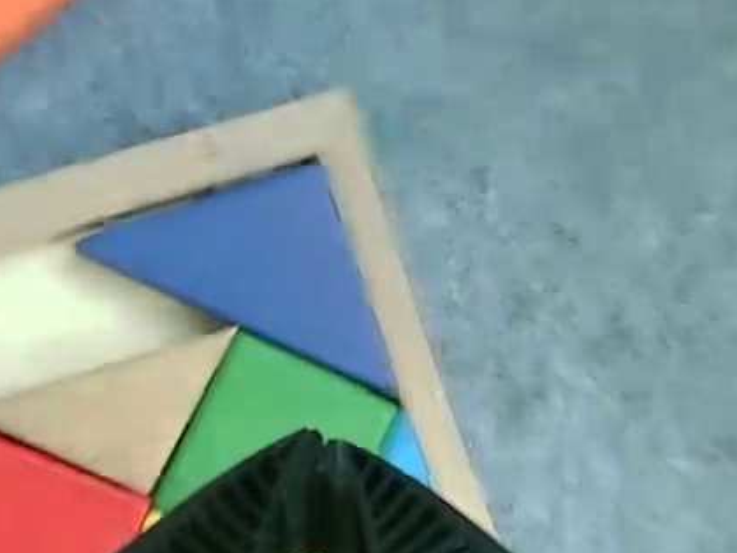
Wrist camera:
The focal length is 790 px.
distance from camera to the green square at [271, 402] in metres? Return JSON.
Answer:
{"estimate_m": 0.157}
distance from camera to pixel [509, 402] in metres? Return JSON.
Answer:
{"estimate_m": 0.180}
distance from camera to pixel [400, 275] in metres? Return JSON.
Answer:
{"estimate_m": 0.169}
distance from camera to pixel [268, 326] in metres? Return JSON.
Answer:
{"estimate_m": 0.157}
